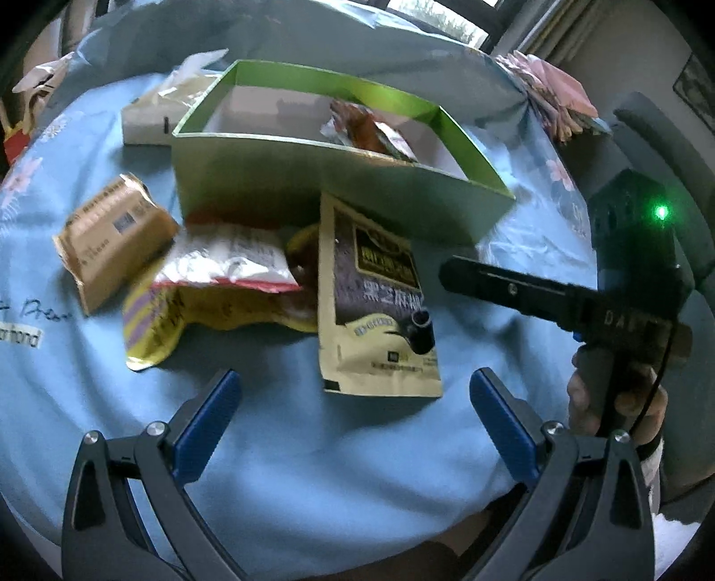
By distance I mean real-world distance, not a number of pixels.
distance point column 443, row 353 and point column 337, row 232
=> approx 10.7 cm
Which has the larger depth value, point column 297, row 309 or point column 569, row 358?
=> The farther one is point column 569, row 358.
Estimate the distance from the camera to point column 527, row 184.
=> About 48.1 cm from the camera.
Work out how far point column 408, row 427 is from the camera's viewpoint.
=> It's about 14.3 cm away.
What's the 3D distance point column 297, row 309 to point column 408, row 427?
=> About 9.4 cm apart.
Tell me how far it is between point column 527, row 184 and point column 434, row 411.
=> My estimate is 55.3 cm.
